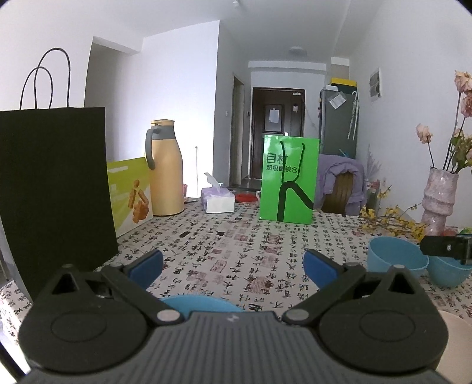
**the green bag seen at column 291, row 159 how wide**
18.0cm.

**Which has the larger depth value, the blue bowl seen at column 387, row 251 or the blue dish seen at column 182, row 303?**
The blue bowl.

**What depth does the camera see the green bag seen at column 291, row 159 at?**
69.4cm.

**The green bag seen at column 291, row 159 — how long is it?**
28.7cm.

